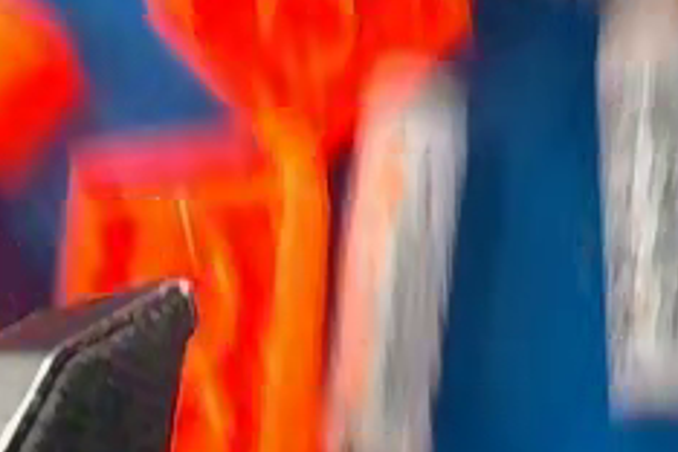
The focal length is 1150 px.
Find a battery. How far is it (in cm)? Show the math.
Location: (409, 146)
Edges: (341, 277), (447, 289)
Apparent size = sqrt((447 - 341)^2 + (289 - 277)^2) = 107 px
Actual size: about 1.4 cm
Distance = focal length * actual size / apparent size = 1150 * 1.4 / 107 = 15.0 cm
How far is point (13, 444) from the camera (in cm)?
6.9
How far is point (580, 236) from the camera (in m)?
0.153
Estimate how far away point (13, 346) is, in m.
0.081
